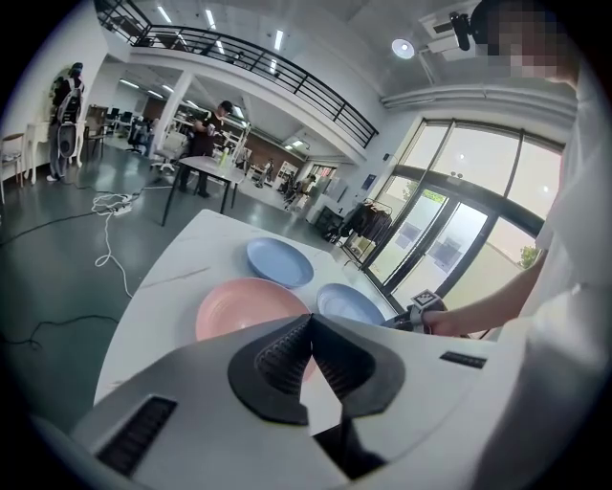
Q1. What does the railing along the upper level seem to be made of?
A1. It seems to be made of black-painted metal.

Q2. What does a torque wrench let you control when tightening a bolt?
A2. It lets you control how much twisting force is applied to the bolt.

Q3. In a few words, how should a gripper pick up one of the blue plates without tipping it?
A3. Pinch the rim, lift it level

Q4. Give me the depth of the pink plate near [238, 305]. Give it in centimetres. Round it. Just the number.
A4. 28

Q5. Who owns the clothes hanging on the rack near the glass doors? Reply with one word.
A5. Unknown

